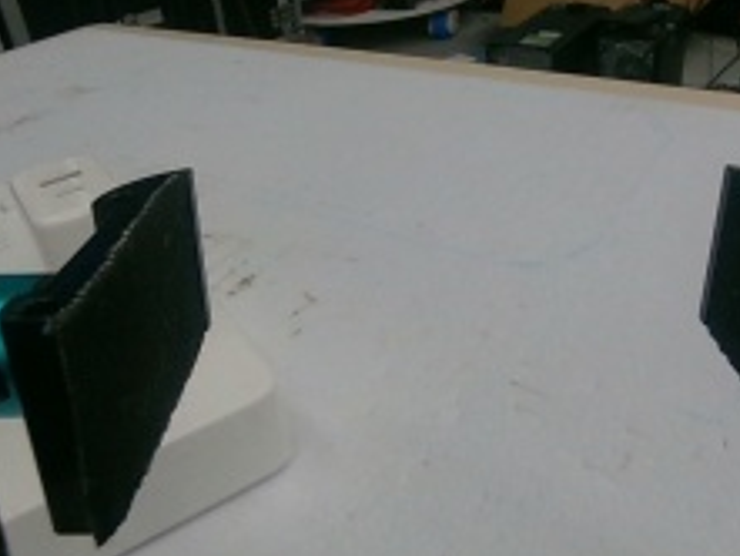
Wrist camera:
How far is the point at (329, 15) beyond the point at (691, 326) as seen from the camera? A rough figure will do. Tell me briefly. Around 112 in deeper.
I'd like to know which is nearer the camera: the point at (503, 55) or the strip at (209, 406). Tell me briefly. The nearer one is the strip at (209, 406).
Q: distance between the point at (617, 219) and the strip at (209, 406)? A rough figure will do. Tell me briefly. About 8 in.
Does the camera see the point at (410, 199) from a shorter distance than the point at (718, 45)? Yes
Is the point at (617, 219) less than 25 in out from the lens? Yes
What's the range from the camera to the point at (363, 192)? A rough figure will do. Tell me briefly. That's 14 in.
